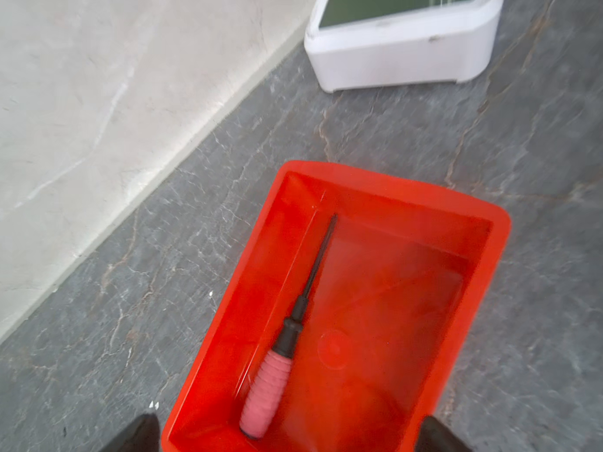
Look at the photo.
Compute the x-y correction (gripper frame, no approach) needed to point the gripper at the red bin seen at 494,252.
The sideways and vertical offset from the gripper's axis to the red bin seen at 494,252 is 9.6 centimetres to the right and 2.9 centimetres up.
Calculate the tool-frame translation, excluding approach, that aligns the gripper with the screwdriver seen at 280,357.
Move 0.5 centimetres to the left and 6.6 centimetres down.
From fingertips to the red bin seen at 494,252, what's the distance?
The gap is 11.7 centimetres.
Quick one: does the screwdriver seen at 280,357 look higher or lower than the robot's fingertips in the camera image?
In the camera image, the screwdriver seen at 280,357 appears higher than the robot's fingertips.
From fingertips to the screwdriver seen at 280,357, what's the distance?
The gap is 11.7 centimetres.
